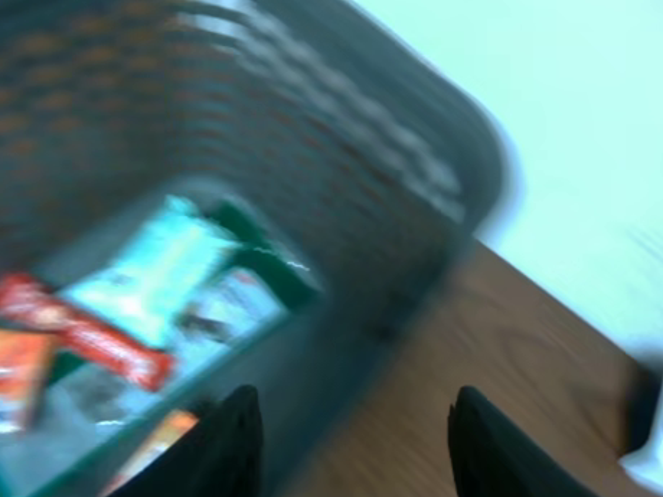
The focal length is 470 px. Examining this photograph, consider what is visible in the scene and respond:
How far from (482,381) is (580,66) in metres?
0.341

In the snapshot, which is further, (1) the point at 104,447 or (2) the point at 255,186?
(2) the point at 255,186

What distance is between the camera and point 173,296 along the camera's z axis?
42.5 cm

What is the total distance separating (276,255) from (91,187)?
181 millimetres

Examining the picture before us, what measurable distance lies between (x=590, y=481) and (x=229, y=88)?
0.557 m

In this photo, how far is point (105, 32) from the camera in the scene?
33.1 cm

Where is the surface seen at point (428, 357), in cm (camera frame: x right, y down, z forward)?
(11.0, 12.3, 52.6)

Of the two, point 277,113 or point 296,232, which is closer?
point 277,113

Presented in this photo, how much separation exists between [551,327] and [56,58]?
584 millimetres

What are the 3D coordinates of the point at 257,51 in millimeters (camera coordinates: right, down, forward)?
(-61, -163, 387)

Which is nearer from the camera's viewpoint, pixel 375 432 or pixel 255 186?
pixel 375 432

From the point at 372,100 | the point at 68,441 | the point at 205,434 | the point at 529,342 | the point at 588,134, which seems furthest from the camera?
the point at 529,342

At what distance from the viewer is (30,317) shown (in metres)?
0.391

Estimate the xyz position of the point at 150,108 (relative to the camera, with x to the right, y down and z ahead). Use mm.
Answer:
(-158, -123, 416)

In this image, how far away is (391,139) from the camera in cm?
34.9

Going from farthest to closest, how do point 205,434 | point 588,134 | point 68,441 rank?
1. point 588,134
2. point 68,441
3. point 205,434

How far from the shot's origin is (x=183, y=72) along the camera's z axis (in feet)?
1.362

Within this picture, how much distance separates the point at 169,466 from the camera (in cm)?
6.4

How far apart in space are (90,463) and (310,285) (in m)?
0.240

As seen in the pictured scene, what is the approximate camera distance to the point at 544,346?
0.572 meters

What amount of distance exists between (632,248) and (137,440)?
1.708 ft

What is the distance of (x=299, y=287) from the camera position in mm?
483

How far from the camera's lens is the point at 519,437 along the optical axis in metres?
0.071
